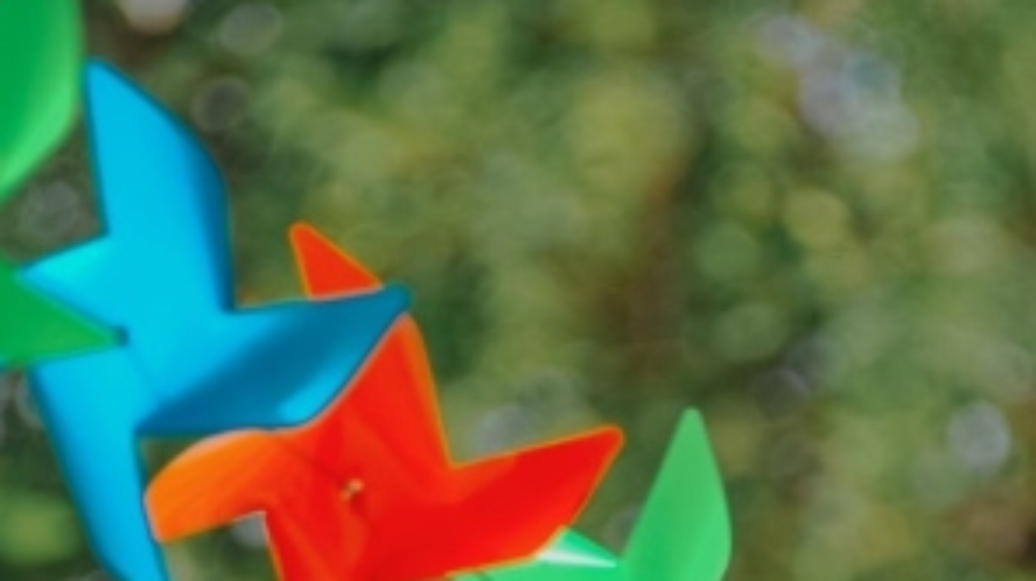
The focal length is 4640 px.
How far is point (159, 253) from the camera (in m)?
1.10
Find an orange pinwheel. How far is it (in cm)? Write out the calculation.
Pixel: (376, 502)
Opposite edges: (159, 537), (621, 432)
Size in the image = sqrt((621 - 159)^2 + (537 - 432)^2) = 474 px
Physical size ≈ 11.9 cm
Distance = focal length * physical size / size in the image = 4640 * 11.9 / 474 = 116.5 cm
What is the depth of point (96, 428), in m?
1.10
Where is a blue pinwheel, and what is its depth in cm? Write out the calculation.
Pixel: (159, 334)
Opposite edges: (89, 544), (208, 159)
Size in the image = sqrt((208 - 89)^2 + (544 - 159)^2) = 403 px
Physical size ≈ 9.6 cm
Distance = focal length * physical size / size in the image = 4640 * 9.6 / 403 = 110.5 cm
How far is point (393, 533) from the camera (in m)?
1.16
